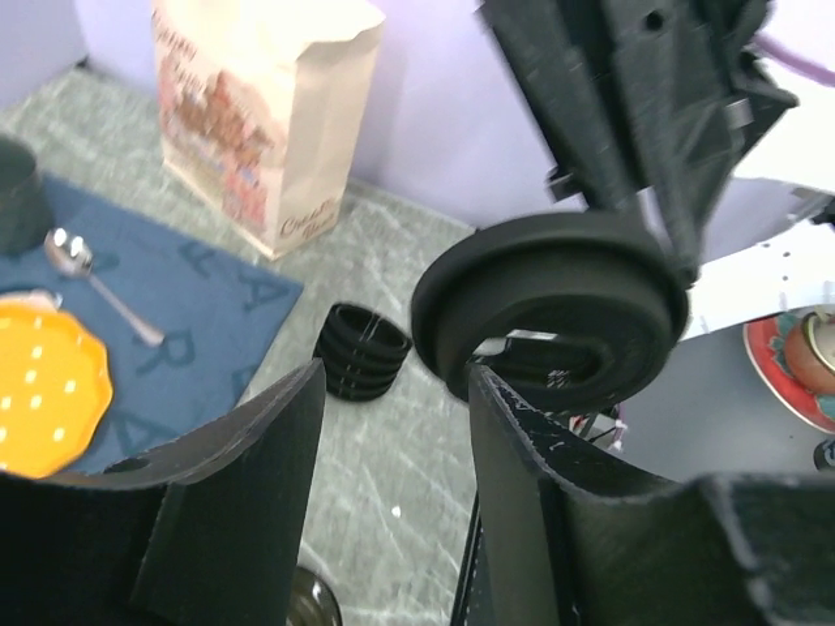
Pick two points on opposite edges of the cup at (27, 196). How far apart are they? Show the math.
Real span ≈ 10.4 cm
Endpoints: (27, 148), (27, 251)
Span in the image = 251 - 148 = 103 px
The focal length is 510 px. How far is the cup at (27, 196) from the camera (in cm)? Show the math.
Distance from the camera = focal length * real span / span in the image = 510 * 10.4 / 103 = 51.5 cm
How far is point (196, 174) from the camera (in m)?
0.621
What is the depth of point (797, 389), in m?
0.712
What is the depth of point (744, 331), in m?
0.757
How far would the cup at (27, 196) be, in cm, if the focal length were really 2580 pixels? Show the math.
Distance from the camera = focal length * real span / span in the image = 2580 * 10.4 / 103 = 260.5 cm
